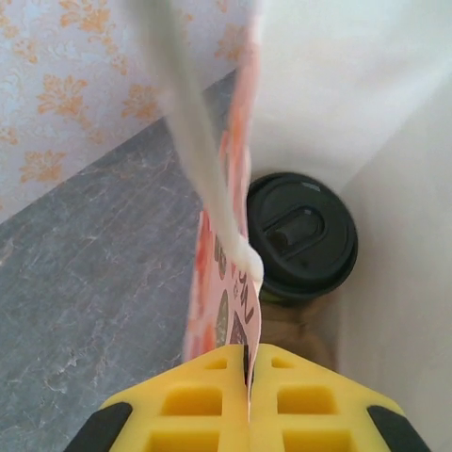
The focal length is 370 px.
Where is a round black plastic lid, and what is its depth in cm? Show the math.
Pixel: (301, 228)
Edges: (284, 173), (320, 295)
Size in the image = sqrt((320 - 284)**2 + (295 - 173)**2) = 127 px
True size ~ 8.5 cm
Distance = focal length * true size / size in the image = 370 * 8.5 / 127 = 24.8 cm
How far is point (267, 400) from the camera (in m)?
0.07
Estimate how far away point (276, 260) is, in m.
0.22
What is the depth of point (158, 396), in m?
0.07
